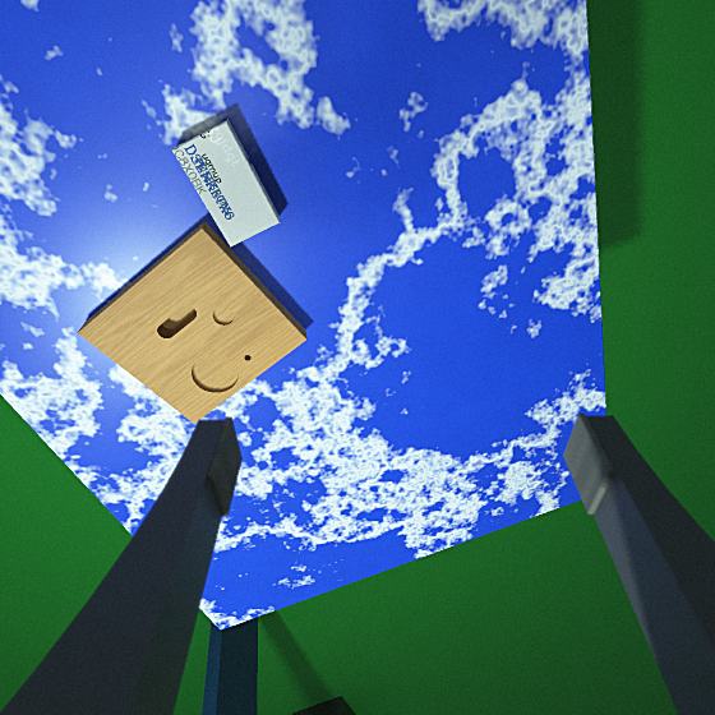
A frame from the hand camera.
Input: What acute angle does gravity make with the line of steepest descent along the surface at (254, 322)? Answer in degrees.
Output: 90
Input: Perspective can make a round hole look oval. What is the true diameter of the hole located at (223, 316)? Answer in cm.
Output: 1.7
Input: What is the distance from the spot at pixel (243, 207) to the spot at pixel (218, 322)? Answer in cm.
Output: 10.0
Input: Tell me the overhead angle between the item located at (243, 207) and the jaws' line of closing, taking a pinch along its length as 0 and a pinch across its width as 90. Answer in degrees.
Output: 68
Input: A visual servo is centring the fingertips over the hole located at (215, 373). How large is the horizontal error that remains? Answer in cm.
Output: 17.1
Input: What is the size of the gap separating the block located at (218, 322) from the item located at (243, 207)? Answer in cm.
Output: 0.6
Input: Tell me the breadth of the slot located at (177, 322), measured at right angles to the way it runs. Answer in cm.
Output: 1.4
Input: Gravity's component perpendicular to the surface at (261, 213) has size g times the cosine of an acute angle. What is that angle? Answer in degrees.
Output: 0
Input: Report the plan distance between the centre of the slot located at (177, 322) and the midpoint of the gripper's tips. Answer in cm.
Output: 14.8
